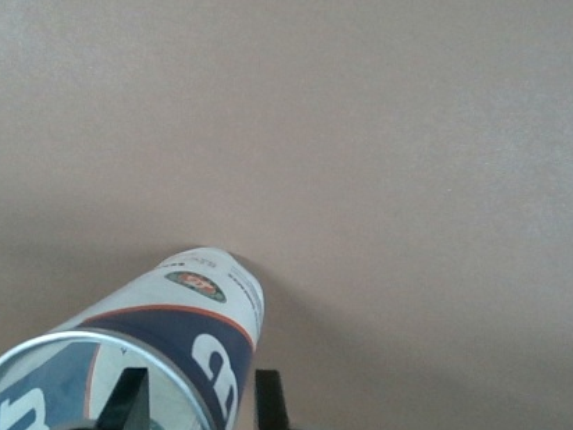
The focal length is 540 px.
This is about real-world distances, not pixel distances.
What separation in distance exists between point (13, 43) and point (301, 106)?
0.195m

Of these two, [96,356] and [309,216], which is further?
[309,216]

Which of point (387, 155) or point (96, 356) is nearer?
point (96, 356)

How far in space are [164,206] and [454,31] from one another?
20.6 centimetres

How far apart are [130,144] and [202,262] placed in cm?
11.7

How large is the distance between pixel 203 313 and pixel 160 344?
0.038m

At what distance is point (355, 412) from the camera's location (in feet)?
1.133

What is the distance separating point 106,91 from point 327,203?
0.159 meters

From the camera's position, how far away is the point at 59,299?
348 mm

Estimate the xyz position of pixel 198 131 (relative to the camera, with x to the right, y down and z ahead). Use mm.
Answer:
(-56, -53, 339)

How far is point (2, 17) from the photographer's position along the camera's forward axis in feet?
1.111

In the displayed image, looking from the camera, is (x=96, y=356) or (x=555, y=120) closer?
(x=96, y=356)

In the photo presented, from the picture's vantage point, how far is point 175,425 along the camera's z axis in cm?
19.6

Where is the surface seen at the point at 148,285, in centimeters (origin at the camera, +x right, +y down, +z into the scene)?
(-5.2, 2.7, 19.8)

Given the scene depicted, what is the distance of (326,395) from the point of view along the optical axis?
0.345m

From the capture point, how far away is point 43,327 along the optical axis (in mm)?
350

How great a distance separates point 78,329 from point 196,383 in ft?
0.121

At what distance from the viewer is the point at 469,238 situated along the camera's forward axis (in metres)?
0.337

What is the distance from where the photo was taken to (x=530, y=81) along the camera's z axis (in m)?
0.330

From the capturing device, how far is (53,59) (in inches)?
13.35

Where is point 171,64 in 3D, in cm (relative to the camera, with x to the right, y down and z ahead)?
(-7.3, -9.5, 33.7)
